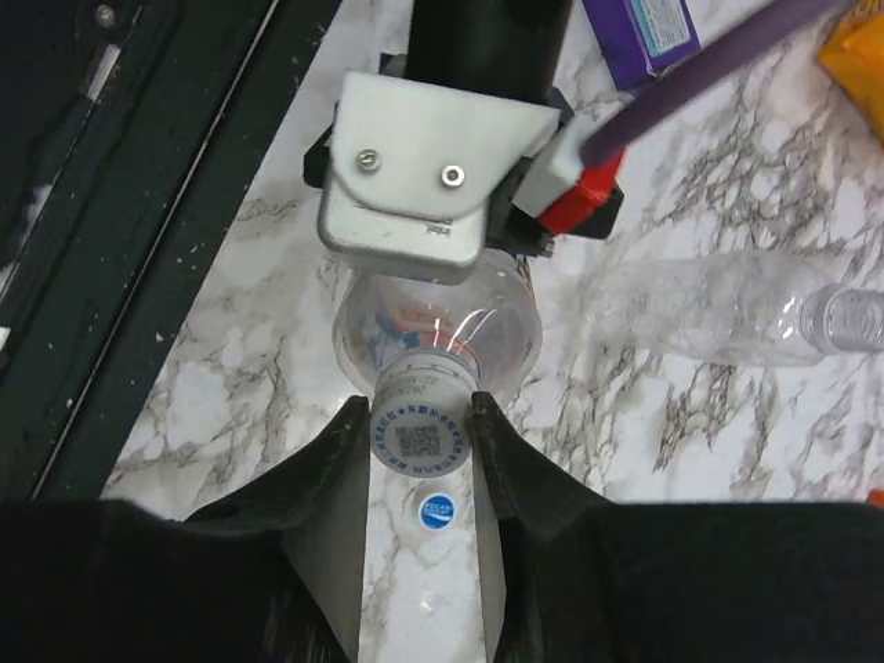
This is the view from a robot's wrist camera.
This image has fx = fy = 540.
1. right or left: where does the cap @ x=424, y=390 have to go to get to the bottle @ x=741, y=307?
right
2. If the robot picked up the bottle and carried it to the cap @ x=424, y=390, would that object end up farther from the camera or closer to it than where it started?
closer
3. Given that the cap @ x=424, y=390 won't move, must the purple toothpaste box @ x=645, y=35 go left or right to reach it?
left
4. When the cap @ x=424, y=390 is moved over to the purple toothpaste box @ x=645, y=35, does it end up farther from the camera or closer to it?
farther
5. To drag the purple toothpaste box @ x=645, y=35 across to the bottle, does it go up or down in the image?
down
